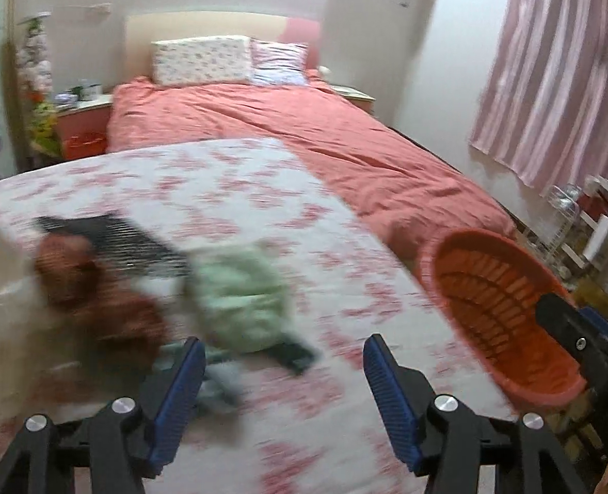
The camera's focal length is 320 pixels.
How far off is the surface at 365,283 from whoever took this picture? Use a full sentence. The distance between the camera and the surface at 365,283 comes out to 27.0 cm.
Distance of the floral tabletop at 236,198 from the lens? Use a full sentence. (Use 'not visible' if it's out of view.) The camera is separated from the floral tabletop at 236,198 by 33.9 cm.
